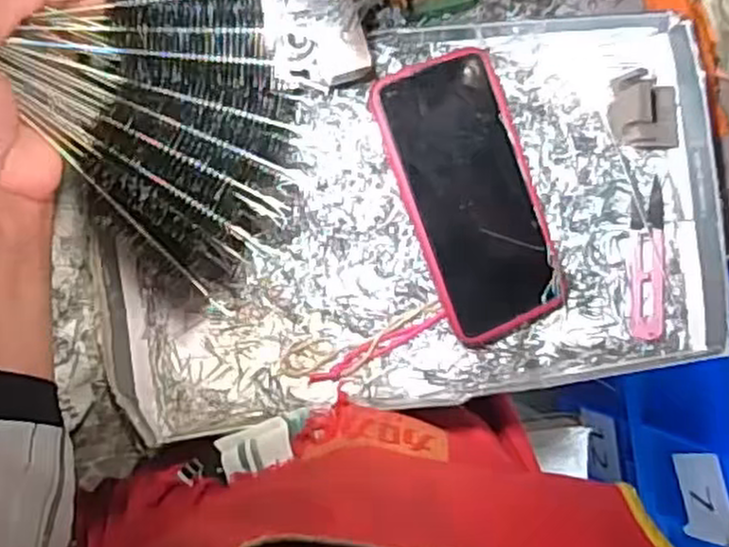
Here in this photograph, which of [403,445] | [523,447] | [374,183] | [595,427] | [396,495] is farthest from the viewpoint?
[595,427]

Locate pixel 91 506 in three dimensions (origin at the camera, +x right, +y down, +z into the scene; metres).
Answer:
(-0.177, 0.151, 0.488)

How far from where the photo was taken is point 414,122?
1.384 ft

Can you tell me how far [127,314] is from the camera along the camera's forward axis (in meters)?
0.410

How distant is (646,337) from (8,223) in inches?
14.56

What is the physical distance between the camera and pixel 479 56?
0.431 m

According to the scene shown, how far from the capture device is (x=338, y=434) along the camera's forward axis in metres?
0.387

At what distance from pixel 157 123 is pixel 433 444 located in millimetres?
216

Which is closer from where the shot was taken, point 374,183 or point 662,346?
point 374,183

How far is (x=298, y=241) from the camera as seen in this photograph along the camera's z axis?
1.417ft

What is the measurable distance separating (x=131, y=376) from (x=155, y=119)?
6.34 inches

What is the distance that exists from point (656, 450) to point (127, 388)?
72.8cm

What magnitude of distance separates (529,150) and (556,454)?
323 mm

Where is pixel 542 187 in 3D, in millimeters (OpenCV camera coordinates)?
(109, -53, 461)

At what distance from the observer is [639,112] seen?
0.448 meters

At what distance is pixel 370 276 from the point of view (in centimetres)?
44.6

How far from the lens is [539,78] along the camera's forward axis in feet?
1.533

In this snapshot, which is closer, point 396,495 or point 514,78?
point 396,495

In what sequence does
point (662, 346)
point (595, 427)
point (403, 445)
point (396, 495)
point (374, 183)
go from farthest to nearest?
1. point (595, 427)
2. point (662, 346)
3. point (374, 183)
4. point (403, 445)
5. point (396, 495)

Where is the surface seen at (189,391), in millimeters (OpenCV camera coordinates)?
(-99, 67, 426)

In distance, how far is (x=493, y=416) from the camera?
52.3 cm

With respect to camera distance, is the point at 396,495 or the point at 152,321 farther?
the point at 152,321

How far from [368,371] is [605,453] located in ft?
2.436
